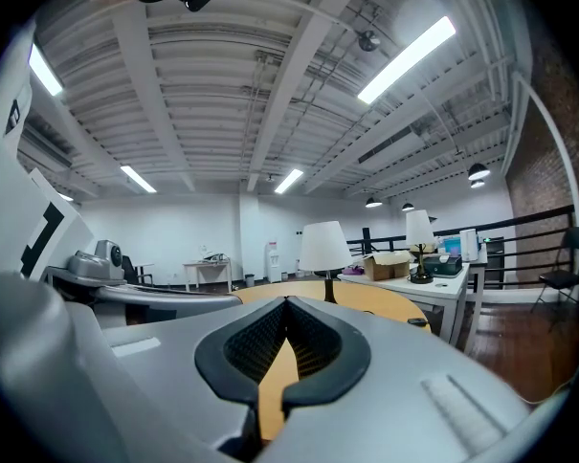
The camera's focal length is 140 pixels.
(1) the point at (296, 204) further from lens than the point at (197, 113)
[a] No
[b] Yes
Solution: [b] Yes
(2) how far away is the point at (300, 160) from the camera in this shot
[a] 6.0 m
[b] 1.7 m
[c] 3.2 m
[d] 11.3 m
Solution: [c] 3.2 m
(3) Which has the lower depth value, the point at (179, 204) or the point at (334, 213)?
[a] the point at (334, 213)
[b] the point at (179, 204)
Solution: [b] the point at (179, 204)
(4) Need the farther of the point at (233, 265) and the point at (376, 257) from the camera.
[a] the point at (376, 257)
[b] the point at (233, 265)
Solution: [b] the point at (233, 265)
(5) Calculate the distance from the point at (300, 160) to the point at (296, 204).
[a] 1.7 m
[b] 3.5 m
Solution: [a] 1.7 m
